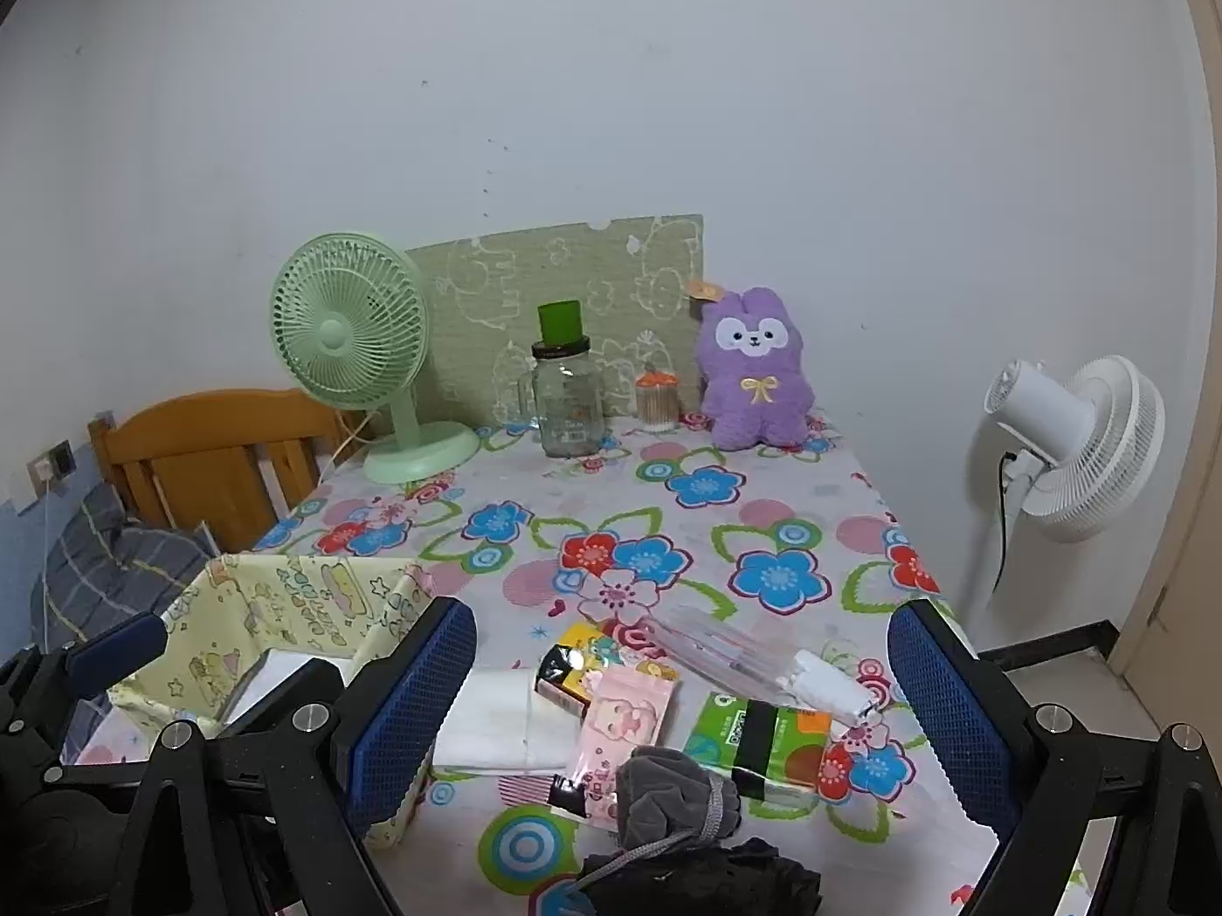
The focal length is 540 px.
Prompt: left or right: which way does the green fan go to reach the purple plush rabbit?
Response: right

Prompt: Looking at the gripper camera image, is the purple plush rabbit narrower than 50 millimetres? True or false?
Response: false

